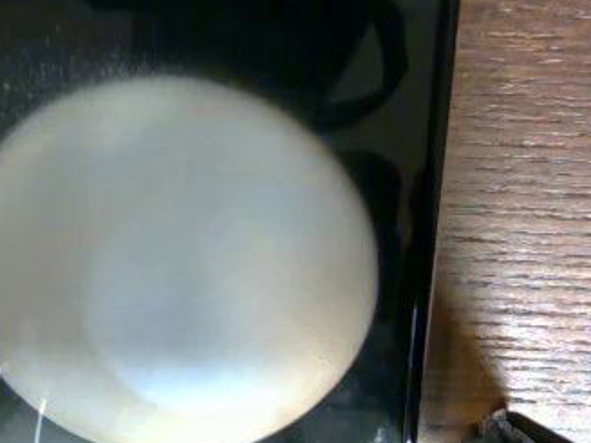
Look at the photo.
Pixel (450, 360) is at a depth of 3.8 inches.
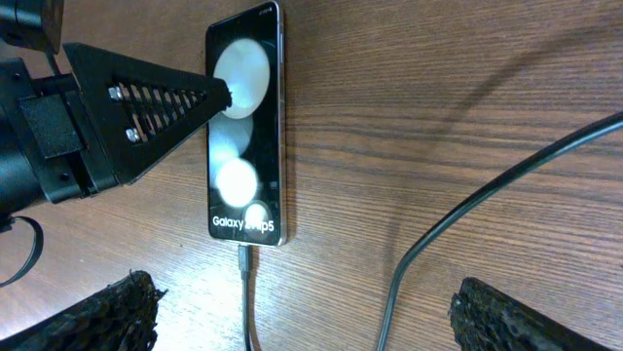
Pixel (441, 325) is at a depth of 6.3 inches.
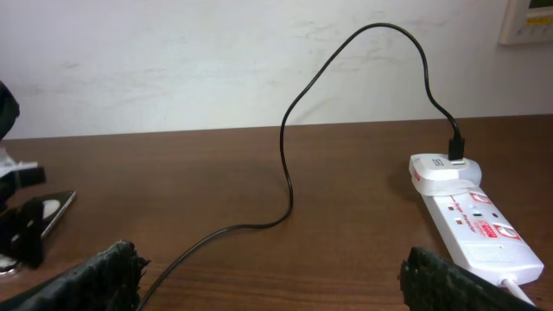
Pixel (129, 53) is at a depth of 23.3 inches.
